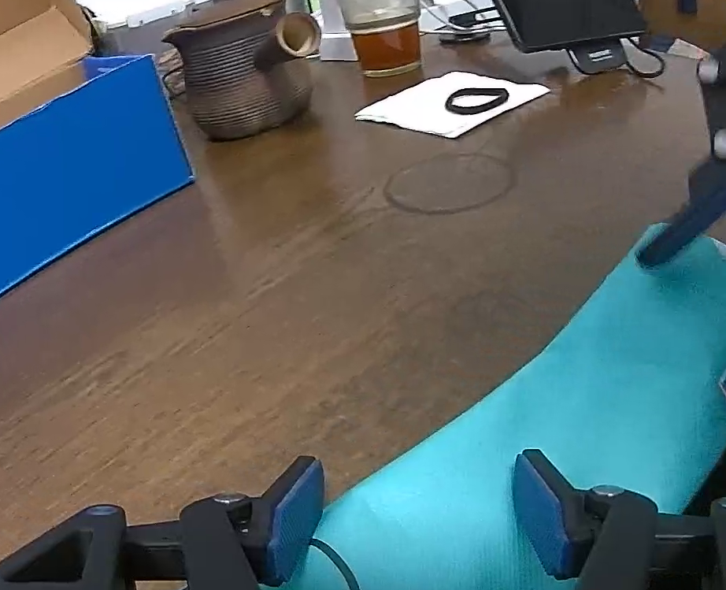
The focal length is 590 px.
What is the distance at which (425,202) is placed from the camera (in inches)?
13.24

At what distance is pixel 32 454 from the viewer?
0.229m

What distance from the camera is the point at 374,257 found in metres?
0.298

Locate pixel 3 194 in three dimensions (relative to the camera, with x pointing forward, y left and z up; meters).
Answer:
(0.330, 0.238, 0.068)

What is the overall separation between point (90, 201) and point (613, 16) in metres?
0.489

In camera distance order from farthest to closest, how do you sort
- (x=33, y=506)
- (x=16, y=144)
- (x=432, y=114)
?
1. (x=432, y=114)
2. (x=16, y=144)
3. (x=33, y=506)

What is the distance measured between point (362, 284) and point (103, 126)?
0.230 meters

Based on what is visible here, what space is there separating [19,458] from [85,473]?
1.81 inches

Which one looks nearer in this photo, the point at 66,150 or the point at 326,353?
the point at 326,353

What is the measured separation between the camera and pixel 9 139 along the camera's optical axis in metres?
0.318

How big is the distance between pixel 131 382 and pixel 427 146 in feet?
0.833

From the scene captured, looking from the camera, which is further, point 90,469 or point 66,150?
point 66,150

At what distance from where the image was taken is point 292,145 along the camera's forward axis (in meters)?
0.450

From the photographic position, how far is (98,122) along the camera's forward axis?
364 millimetres

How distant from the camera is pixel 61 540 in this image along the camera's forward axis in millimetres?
82

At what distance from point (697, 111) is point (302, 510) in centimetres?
43.6

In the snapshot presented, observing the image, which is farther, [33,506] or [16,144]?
[16,144]

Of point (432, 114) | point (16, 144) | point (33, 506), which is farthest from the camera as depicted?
point (432, 114)

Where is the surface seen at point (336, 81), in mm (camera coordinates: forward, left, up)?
(577, 30, 220)

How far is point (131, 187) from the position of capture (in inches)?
15.85

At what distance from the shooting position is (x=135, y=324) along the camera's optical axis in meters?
0.295

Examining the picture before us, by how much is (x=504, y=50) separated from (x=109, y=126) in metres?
0.411

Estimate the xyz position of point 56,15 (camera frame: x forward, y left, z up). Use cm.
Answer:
(56.2, 36.4, 32.9)
